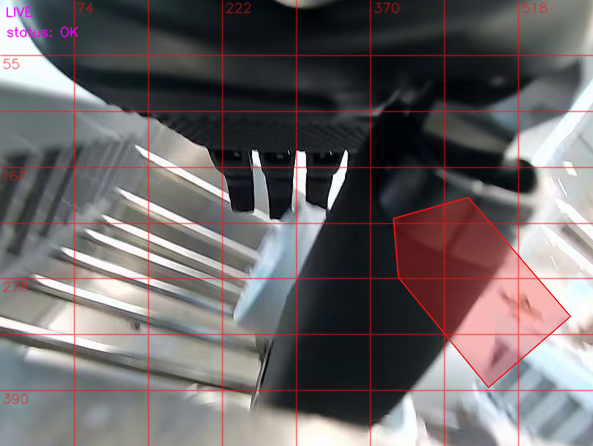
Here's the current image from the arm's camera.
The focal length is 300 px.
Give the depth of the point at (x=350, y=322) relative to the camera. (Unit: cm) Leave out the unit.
6.2
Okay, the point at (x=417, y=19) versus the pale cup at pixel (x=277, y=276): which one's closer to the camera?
point at (x=417, y=19)
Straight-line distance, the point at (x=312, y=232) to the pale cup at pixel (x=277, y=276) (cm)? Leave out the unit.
2.7
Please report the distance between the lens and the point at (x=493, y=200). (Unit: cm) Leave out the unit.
4.8
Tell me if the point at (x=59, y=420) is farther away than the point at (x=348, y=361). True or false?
False
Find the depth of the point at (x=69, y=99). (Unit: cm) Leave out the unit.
17.2
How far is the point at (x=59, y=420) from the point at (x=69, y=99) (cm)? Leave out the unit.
19.3
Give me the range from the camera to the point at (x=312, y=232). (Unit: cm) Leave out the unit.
14.6
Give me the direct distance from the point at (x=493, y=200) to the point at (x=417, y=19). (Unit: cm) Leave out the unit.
2.9
